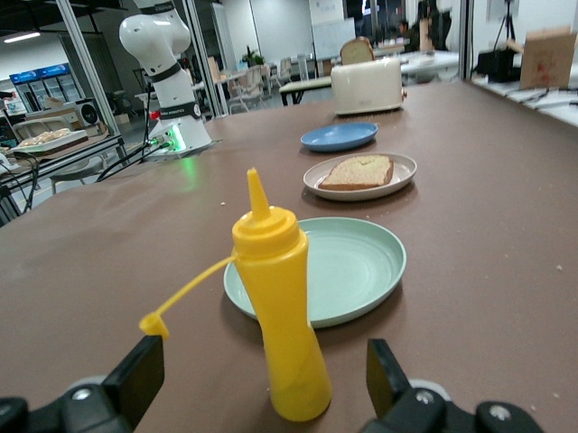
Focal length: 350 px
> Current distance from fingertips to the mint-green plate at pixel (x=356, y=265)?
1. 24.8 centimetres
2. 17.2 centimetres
1
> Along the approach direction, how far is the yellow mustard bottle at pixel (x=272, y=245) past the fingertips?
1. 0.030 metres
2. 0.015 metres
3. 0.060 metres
1
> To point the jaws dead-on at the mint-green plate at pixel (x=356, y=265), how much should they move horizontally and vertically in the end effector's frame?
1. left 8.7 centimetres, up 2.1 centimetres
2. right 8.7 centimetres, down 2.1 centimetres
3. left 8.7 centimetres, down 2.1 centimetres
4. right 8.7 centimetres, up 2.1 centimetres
2
